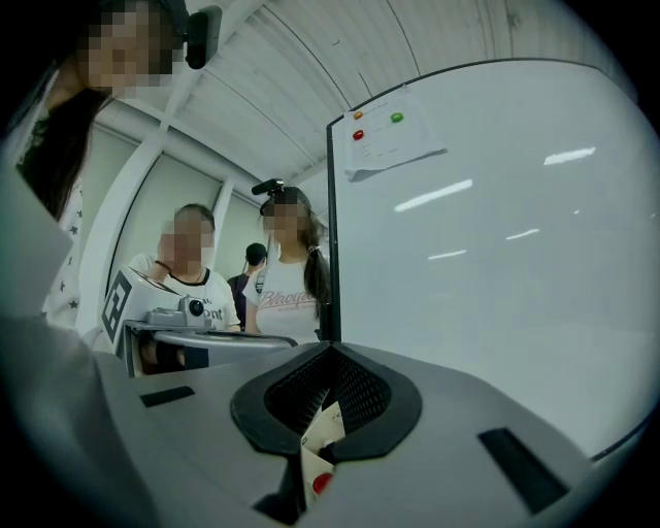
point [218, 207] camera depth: 4.0 ft
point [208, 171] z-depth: 4.0 ft
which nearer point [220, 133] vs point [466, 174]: point [466, 174]
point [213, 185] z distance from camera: 4.3 ft
